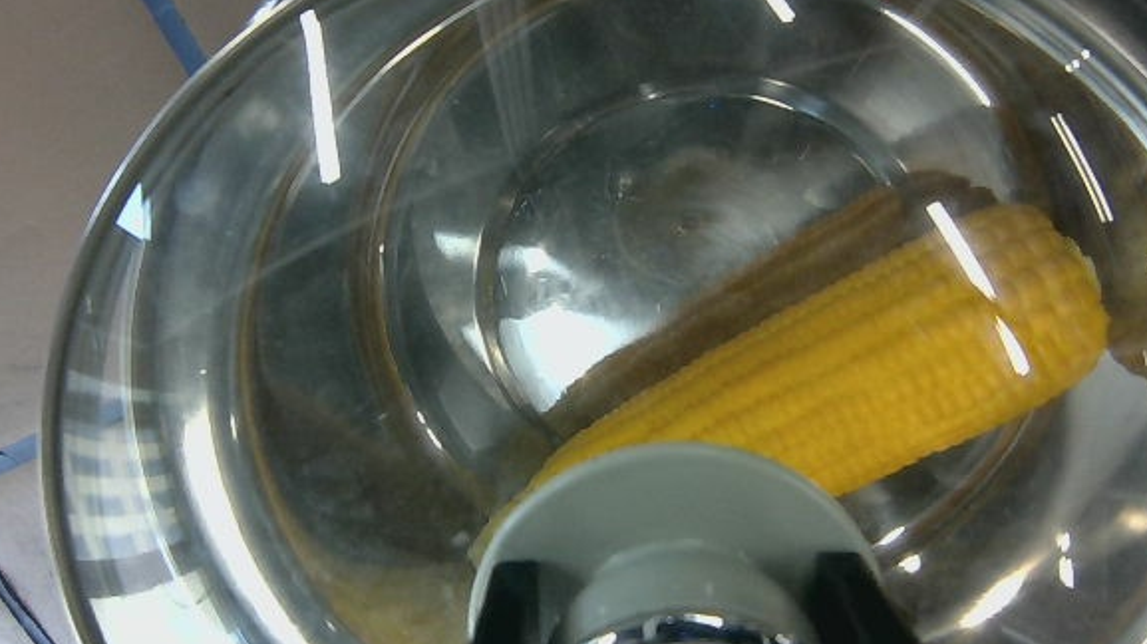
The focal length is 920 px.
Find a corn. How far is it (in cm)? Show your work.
Position in the image: (973, 322)
Edges: (773, 316), (876, 477)
Apparent size = √((876 − 773)² + (477 − 316)²) = 191 px
Physical size ≈ 4.7 cm
Distance from the camera = focal length × physical size / apparent size = 920 × 4.7 / 191 = 22.6 cm
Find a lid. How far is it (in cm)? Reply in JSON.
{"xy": [549, 118], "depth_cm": 24.2}
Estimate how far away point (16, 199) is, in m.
0.35
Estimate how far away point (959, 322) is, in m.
0.21
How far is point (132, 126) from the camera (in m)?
0.33
